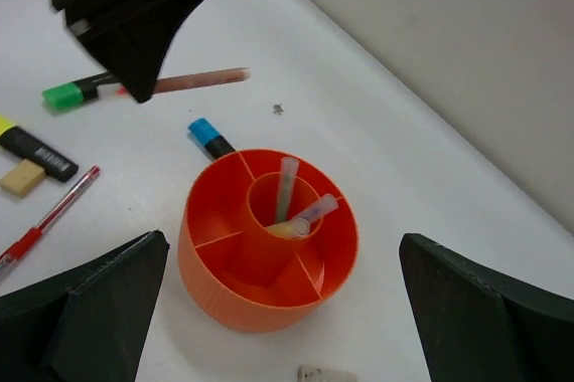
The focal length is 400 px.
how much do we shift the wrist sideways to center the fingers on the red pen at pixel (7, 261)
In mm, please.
225 mm left, more or less.
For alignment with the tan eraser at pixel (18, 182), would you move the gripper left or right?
My answer: left.
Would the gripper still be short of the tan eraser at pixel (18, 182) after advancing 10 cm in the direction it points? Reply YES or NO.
YES
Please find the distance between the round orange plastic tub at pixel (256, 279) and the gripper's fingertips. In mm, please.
Approximately 209 mm.
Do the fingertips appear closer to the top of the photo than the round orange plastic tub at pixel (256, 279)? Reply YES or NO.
YES.
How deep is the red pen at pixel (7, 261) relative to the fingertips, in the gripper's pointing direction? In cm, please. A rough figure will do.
Looks like 8 cm.
